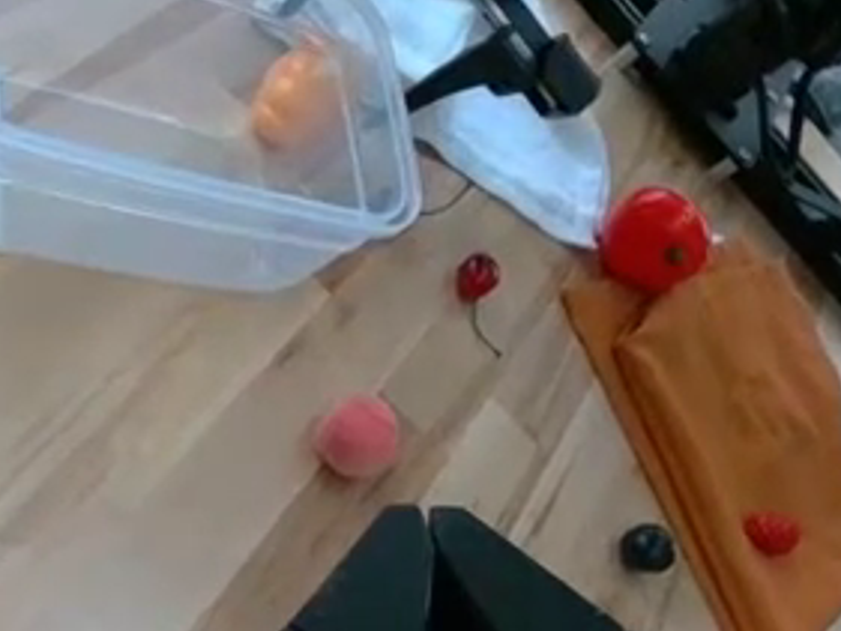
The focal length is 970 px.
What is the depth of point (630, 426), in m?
0.518
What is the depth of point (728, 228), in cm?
67.9
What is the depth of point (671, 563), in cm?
47.0
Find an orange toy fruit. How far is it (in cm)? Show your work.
Pixel: (297, 97)
Edge pixels: (267, 70), (327, 129)
Span in the image = √((327 - 267)² + (129 - 70)²) = 84 px
Physical span ≈ 3.8 cm
Depth = focal length · physical span / span in the image = 970 · 3.8 / 84 = 43.9 cm
